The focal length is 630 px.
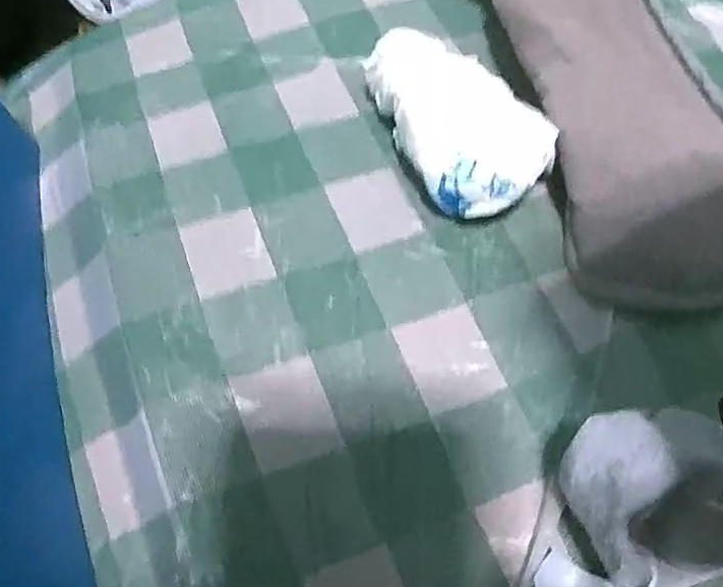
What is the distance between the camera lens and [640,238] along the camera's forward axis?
21.4 cm

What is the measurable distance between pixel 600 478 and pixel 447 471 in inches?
2.20

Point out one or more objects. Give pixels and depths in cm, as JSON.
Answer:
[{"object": "long grey pouch", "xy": [640, 124], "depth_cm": 22.4}, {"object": "white rolled cloth", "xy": [461, 135], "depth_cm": 22.2}, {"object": "table", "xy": [282, 399], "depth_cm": 20.4}]

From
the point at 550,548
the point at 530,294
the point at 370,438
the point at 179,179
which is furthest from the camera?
the point at 179,179

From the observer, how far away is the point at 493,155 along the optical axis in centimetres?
21.8

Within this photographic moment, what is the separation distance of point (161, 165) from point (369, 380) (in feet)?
0.432

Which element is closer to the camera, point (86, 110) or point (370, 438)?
point (370, 438)

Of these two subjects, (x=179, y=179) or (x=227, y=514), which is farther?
(x=179, y=179)

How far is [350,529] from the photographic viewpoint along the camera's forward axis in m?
0.182

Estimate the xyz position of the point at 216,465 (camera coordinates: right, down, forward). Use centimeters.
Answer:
(-4.7, 5.4, 19.1)

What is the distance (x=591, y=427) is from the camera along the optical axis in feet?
0.533

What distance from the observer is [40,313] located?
0.219 metres

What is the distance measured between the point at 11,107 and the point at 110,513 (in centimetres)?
23.1

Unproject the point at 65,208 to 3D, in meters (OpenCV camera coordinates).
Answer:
(-0.126, -0.043, 0.248)

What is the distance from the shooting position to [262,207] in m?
0.245

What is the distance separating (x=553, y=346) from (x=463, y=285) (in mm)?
40

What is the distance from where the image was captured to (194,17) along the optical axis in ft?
0.982

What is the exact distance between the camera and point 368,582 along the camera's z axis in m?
0.173
